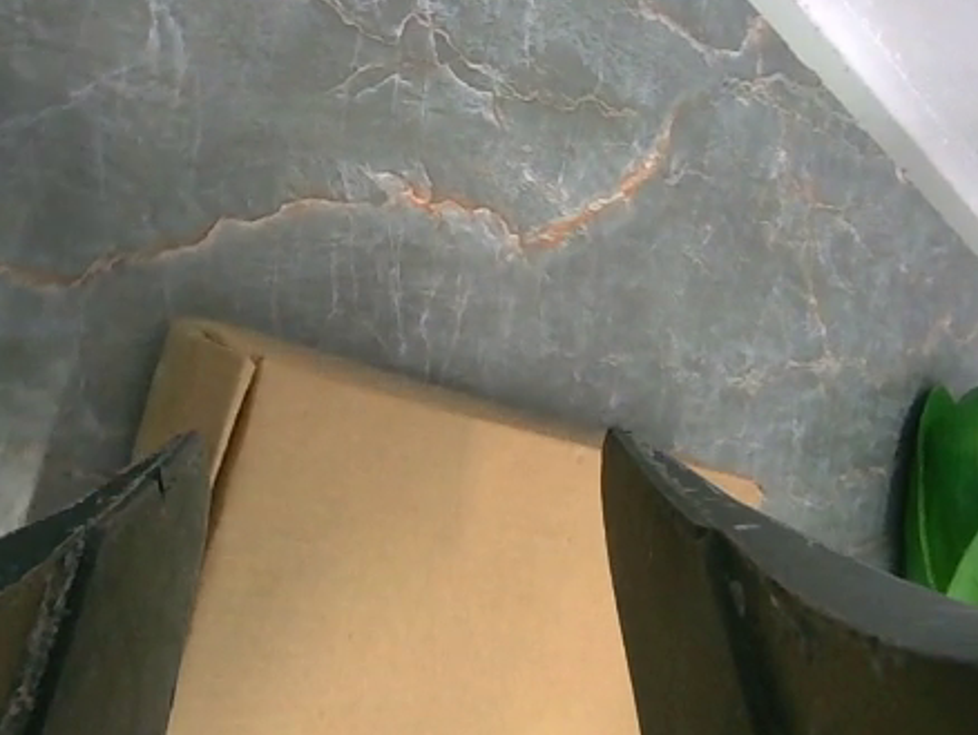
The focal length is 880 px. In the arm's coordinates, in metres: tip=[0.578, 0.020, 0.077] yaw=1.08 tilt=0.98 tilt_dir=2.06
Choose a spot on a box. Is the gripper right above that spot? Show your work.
Box: at (403, 655)
Going straight down, the gripper lands at: (329, 437)
Offset right in the picture ≈ 0.021 m
Offset up in the picture ≈ -0.051 m
Picture right, in the arm's axes = (cos(yaw), sin(yaw)) = (cos(1.08), sin(1.08)) = (0.471, 0.882)
Picture up, in the arm's axes = (-sin(yaw), cos(yaw)) = (-0.882, 0.471)
Move = offset right × picture right + offset up × picture up = 0.021 × (0.471, 0.882) + (-0.051) × (-0.882, 0.471) = (0.055, -0.005) m
New position = tip + move = (0.578, 0.020) + (0.055, -0.005) = (0.633, 0.015) m
Length of the move = √(0.055² + (-0.005)²) = 0.055 m
Lined up (within 0.02 m)? 0.055 ≥ 0.02, so no
